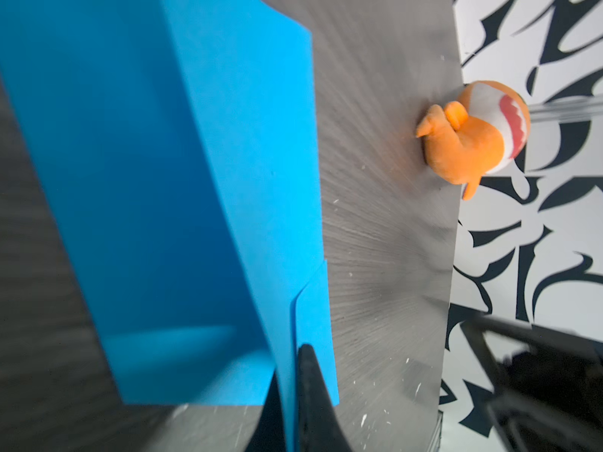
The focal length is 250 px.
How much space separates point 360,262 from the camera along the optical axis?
0.187 metres

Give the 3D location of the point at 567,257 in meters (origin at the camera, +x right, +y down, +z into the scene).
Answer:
(0.594, 0.065, 0.587)

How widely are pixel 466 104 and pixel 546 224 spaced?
47.0cm

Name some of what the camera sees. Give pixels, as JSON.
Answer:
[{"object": "paper plane", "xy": [158, 176]}]

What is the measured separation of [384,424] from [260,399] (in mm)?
246

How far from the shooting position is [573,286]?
0.575 meters

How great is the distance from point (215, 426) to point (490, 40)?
688mm

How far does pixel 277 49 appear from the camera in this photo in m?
0.091

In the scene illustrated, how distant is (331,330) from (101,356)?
12.3 centimetres

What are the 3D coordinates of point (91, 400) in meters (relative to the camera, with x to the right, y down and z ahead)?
(-0.053, 0.041, 0.063)

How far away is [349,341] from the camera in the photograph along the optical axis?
0.186m

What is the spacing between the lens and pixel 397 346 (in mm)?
293

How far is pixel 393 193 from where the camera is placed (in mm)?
236

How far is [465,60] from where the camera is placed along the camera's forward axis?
1.756 feet

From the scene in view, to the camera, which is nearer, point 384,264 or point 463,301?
point 384,264

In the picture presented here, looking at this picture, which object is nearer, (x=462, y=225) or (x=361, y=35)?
(x=361, y=35)

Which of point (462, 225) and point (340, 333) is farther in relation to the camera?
point (462, 225)

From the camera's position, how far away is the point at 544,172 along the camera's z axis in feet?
2.071
